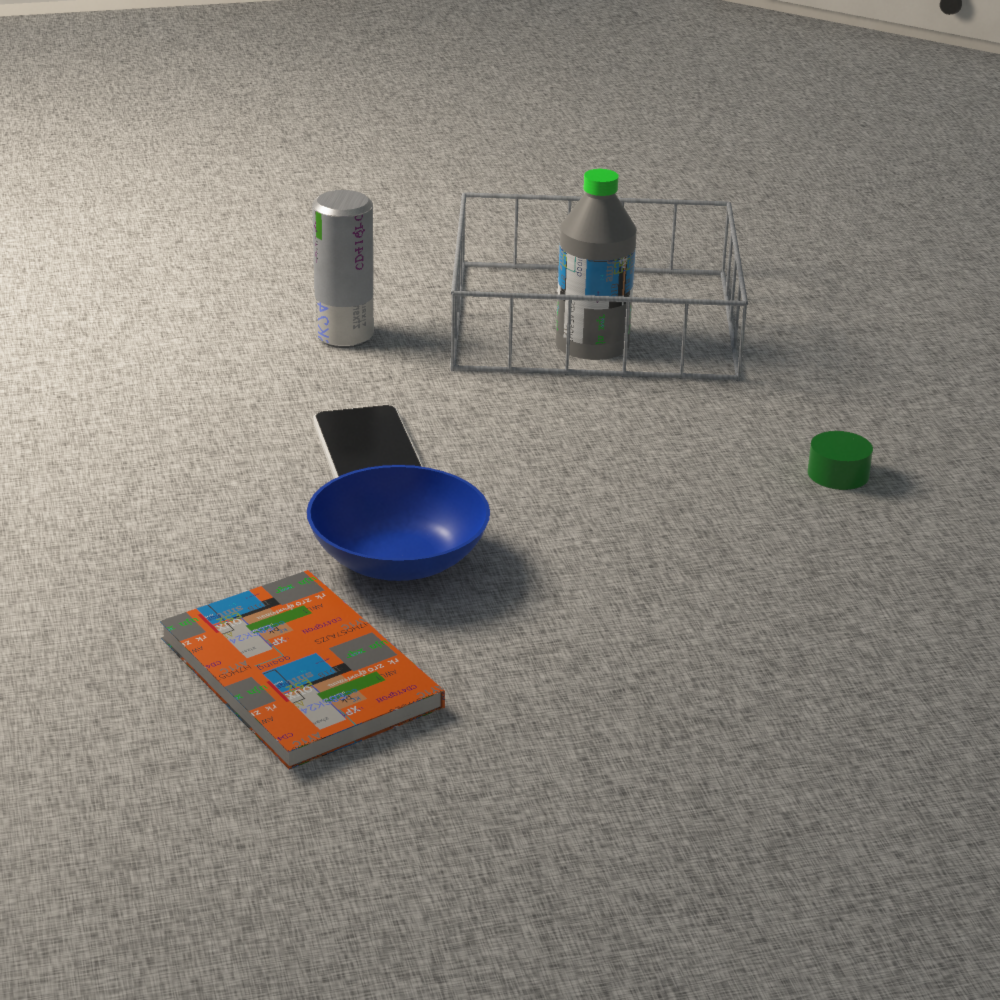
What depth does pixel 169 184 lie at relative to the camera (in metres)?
2.208

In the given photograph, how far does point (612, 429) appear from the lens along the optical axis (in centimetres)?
177.8

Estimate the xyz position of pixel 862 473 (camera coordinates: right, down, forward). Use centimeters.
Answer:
(29.3, -2.1, 169.9)

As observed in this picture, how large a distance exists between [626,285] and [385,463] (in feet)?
1.003

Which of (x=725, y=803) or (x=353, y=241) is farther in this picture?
(x=353, y=241)

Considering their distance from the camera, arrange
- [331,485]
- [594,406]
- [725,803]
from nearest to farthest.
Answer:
[725,803] → [331,485] → [594,406]

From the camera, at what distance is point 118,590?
154.9 centimetres

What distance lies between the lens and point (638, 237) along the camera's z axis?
6.960 feet

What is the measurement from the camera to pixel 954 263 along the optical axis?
6.845ft

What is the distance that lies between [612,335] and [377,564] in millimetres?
447

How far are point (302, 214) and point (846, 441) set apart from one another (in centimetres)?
69.5

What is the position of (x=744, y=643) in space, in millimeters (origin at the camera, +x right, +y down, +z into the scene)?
(176, 103, 1511)

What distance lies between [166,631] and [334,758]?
0.181 metres

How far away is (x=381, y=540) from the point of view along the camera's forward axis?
1.610 meters

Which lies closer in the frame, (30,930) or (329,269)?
(30,930)

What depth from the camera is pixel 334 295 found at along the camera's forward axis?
1.865 meters

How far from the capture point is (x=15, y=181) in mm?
2205
